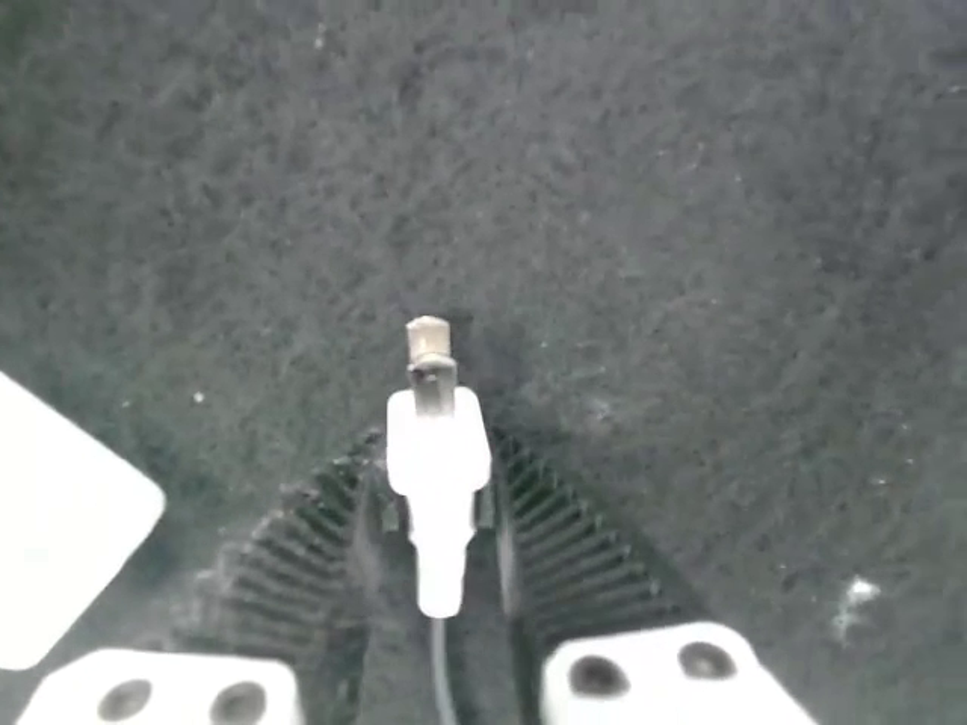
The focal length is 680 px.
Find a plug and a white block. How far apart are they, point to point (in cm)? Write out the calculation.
Plug: pixel (435, 455), depth ≈ 10.8 cm
White block: pixel (61, 535), depth ≈ 11.7 cm
Difference in the image plane ≈ 6.6 cm
Depth difference = 11.7 − 10.8 = 0.9 cm
Distance = √(difference in the image plane² + depth difference²) = √(6.6² + 0.9²) = 6.7 cm
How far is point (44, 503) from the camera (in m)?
0.12
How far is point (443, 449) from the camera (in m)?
0.11
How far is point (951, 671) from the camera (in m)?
0.15
